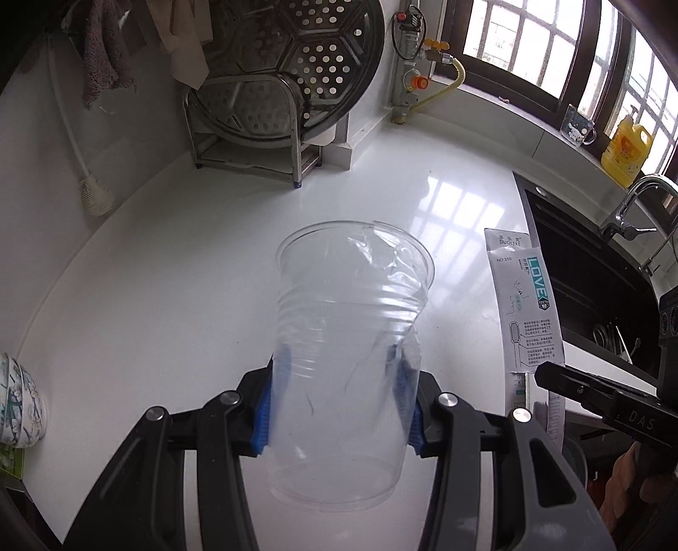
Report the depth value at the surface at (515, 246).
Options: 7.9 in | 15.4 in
7.9 in

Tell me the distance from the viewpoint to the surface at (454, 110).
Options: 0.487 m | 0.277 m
0.487 m

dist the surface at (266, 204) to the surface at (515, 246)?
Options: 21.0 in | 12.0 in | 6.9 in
12.0 in

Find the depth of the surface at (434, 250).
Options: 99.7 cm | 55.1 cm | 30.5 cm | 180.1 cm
30.5 cm

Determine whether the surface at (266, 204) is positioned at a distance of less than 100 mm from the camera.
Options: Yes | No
No

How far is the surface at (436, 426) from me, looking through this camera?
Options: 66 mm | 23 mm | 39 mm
66 mm

